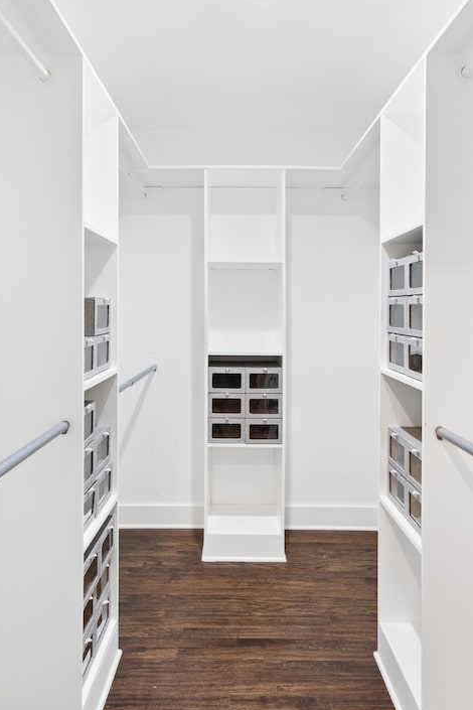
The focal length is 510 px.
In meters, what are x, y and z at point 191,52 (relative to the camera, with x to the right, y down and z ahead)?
(-0.21, -1.39, 2.25)

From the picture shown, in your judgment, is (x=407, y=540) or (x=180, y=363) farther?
(x=180, y=363)

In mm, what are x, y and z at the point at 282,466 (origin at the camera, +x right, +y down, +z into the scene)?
(256, 617, 2946)

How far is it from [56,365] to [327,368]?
212cm

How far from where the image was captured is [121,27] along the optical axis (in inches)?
80.2

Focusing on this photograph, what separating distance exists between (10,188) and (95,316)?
50 centimetres

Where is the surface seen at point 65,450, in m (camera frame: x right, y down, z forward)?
(-0.51, 0.28, 1.57)

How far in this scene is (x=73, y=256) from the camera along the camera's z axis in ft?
4.97

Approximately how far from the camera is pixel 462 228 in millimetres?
1528

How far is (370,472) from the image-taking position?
11.0 feet

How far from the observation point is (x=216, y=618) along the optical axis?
241 centimetres

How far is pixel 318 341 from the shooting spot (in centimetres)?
333

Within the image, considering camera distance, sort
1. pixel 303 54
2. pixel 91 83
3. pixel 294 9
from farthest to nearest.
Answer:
pixel 303 54 → pixel 294 9 → pixel 91 83

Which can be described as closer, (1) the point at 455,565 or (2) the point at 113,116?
(1) the point at 455,565

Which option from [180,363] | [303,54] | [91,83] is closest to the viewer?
[91,83]

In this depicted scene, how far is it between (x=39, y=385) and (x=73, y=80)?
3.00ft

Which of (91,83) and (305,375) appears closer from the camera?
(91,83)

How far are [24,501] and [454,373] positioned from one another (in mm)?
1343

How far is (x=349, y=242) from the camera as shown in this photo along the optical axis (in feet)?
10.7

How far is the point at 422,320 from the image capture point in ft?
5.36

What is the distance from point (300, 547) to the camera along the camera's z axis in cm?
312

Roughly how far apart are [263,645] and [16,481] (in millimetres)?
1297

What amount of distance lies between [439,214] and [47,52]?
126 centimetres
